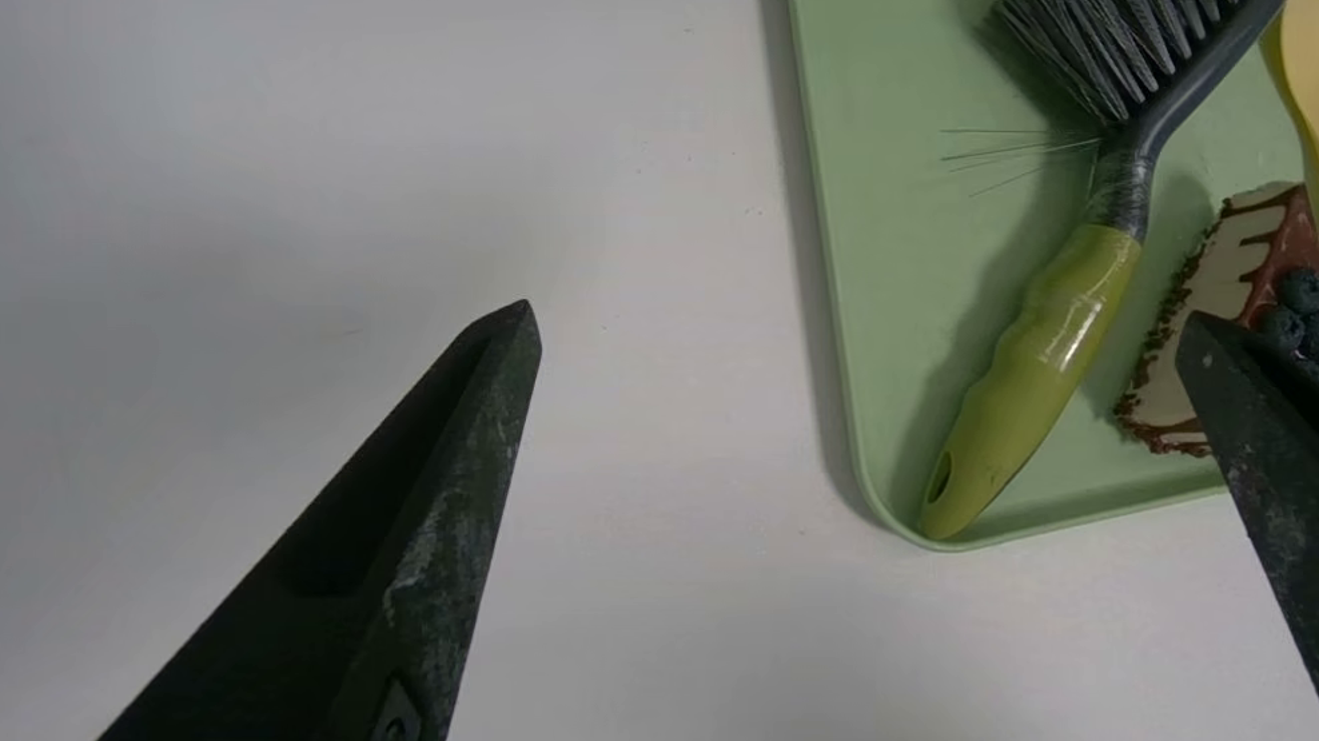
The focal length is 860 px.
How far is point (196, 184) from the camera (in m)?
0.238
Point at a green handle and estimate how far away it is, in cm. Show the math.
Pixel: (1012, 403)
Opposite edges: (935, 539), (1115, 228)
Size in pixels = √((1115 − 935)² + (539 − 228)²) = 359 px
Physical size ≈ 11.6 cm
Distance = focal length × physical size / size in pixels = 860 × 11.6 / 359 = 27.8 cm
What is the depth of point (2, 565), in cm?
22.2
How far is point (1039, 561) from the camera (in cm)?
30.4
